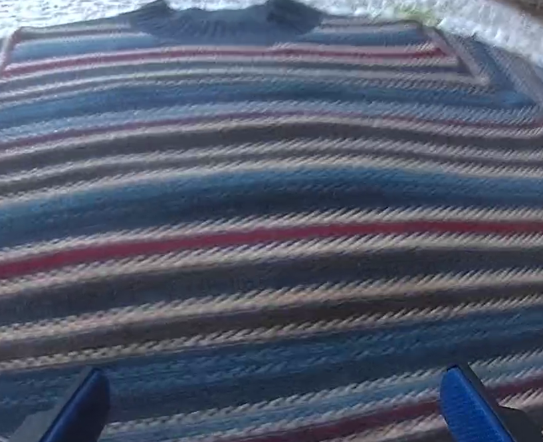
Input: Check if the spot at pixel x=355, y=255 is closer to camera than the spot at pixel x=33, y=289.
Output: no
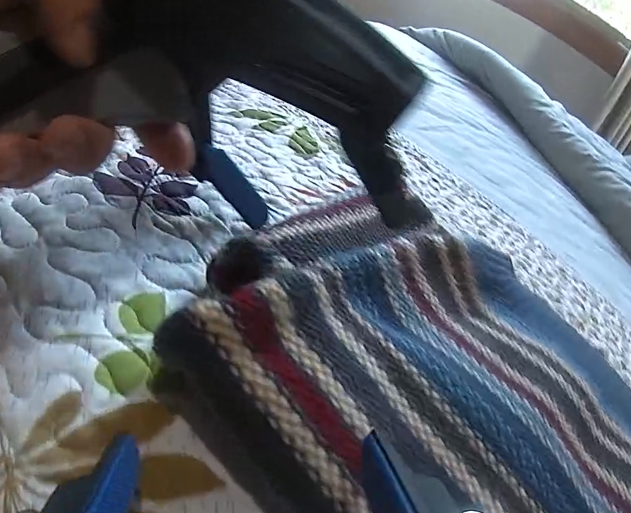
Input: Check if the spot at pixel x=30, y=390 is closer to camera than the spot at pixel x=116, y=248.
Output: yes
